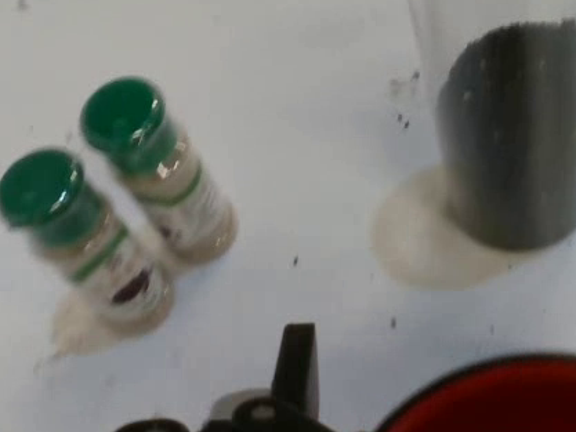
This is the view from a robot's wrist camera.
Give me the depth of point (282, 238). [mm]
426 mm
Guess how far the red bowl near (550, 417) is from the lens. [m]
0.302 m
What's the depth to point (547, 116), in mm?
300 mm
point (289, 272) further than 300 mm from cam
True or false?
true
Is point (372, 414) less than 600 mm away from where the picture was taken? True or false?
true
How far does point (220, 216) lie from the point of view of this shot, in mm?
417 mm
